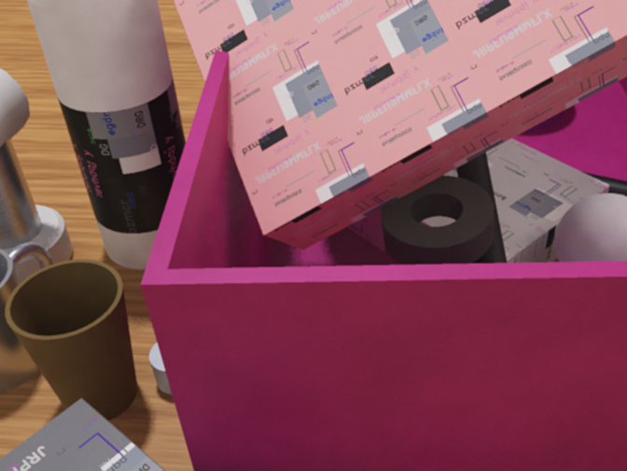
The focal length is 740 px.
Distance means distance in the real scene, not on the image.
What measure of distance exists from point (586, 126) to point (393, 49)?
43.4 cm

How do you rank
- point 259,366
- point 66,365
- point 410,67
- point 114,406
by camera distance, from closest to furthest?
point 259,366 → point 410,67 → point 66,365 → point 114,406

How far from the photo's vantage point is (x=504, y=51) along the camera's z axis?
391mm

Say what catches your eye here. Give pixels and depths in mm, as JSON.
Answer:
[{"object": "cup", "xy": [87, 350], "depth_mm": 468}, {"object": "ball", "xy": [606, 231], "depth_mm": 492}]

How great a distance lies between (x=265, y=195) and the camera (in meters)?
0.435

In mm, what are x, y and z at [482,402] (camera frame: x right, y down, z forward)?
(80, 78, 344)

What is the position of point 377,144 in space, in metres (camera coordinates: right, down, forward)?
(0.036, -0.051, 0.411)

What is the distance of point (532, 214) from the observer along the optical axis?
57.4cm

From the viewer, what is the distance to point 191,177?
0.361 metres

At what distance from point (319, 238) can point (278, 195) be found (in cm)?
5.3

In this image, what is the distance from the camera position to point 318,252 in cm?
64.4

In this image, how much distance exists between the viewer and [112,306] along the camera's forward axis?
1.541 ft

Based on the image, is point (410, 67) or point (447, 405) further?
point (410, 67)

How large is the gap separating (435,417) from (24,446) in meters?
0.216

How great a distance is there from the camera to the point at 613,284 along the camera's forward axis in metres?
0.293

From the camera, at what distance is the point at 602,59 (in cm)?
38.2

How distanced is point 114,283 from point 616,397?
32.0 centimetres

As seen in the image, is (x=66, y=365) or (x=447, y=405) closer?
(x=447, y=405)
